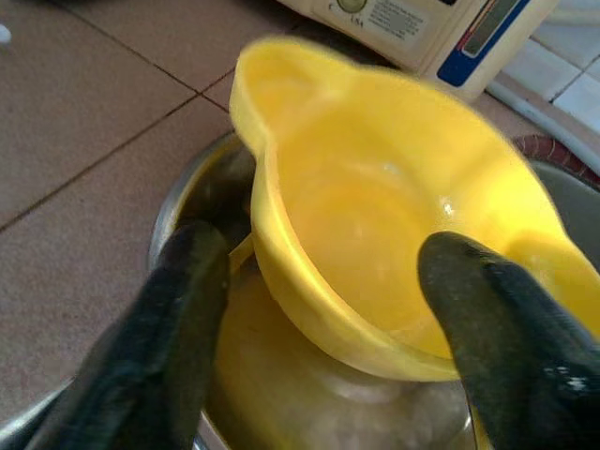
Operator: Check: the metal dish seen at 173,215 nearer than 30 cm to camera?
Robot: Yes.
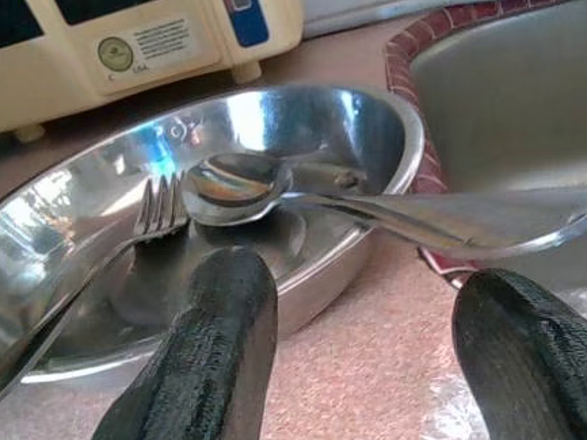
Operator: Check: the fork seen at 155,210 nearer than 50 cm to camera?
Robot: Yes.
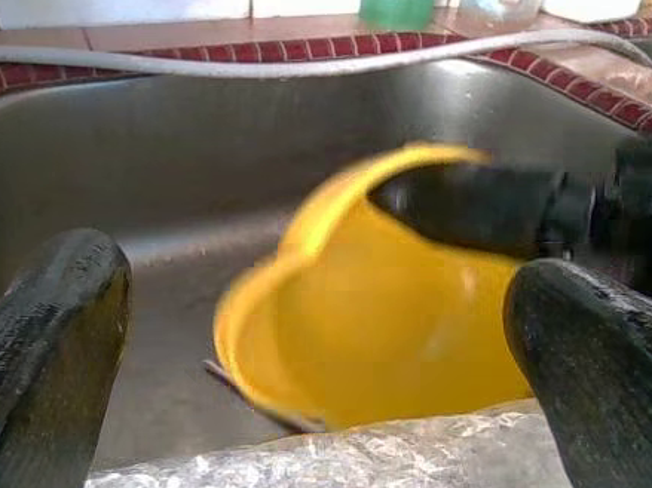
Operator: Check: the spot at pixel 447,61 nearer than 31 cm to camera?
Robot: No.
